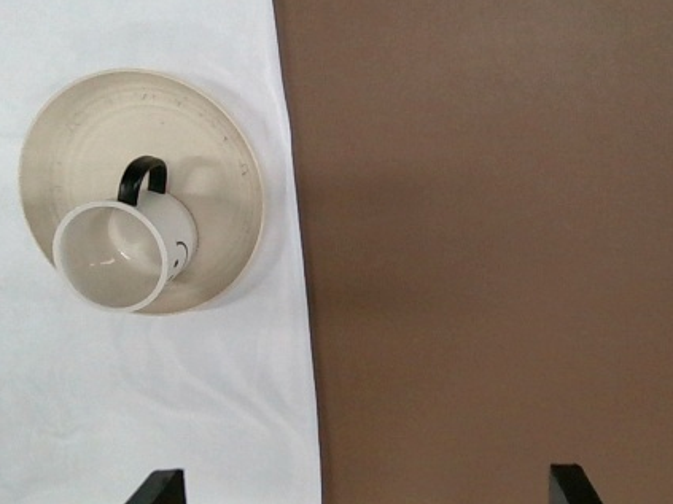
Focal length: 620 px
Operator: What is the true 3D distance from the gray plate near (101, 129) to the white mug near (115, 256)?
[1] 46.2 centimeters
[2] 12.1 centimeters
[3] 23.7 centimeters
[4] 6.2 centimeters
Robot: 2
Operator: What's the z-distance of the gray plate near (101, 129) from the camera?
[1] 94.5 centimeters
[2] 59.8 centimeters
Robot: 2
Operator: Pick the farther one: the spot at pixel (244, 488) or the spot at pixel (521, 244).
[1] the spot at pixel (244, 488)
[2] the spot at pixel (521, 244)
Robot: 1
